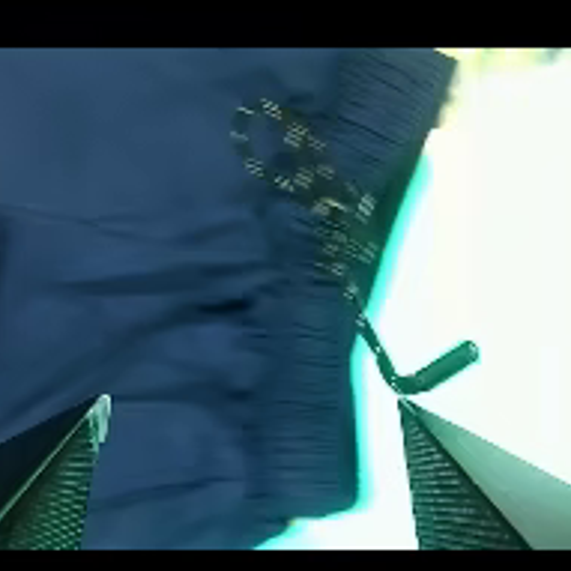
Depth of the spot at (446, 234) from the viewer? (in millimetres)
357
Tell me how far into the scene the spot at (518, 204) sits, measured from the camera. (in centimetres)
34.6
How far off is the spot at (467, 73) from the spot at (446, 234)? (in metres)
0.082
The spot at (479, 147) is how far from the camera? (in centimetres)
35.7
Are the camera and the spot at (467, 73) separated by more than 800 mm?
No.
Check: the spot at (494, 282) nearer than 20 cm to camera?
No.
